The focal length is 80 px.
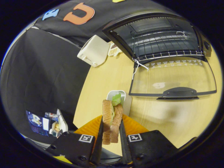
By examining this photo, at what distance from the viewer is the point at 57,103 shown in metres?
0.627

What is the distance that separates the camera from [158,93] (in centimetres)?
15.9

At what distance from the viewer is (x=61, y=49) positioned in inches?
23.43

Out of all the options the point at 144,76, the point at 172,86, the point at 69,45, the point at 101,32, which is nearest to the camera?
the point at 172,86

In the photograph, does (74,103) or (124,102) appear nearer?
(124,102)

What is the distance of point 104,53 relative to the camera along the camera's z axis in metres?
0.433

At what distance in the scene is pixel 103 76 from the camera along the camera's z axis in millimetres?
404

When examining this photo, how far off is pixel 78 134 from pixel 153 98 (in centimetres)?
20.4

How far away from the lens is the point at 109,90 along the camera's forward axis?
1.045 ft

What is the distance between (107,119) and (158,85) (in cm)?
18.2

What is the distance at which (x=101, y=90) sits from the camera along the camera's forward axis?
0.361 m

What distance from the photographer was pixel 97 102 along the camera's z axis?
334 millimetres

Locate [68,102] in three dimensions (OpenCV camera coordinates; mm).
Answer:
(-470, 221, 718)

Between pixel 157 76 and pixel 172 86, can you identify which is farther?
pixel 157 76

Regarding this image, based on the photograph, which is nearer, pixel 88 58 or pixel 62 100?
pixel 88 58

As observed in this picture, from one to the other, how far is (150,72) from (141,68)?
4.9 cm

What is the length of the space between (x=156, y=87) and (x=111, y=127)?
0.591 ft

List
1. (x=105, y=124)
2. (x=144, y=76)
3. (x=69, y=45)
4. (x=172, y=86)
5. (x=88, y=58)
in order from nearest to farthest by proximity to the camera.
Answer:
(x=105, y=124)
(x=172, y=86)
(x=144, y=76)
(x=88, y=58)
(x=69, y=45)

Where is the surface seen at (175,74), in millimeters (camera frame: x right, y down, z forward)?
(196, -37, 173)

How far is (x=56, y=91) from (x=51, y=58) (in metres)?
0.399

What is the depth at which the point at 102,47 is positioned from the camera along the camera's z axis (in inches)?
16.78

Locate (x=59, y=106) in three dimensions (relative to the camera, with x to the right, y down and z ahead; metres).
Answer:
(-0.559, 0.272, 0.644)

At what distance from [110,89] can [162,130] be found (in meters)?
0.258
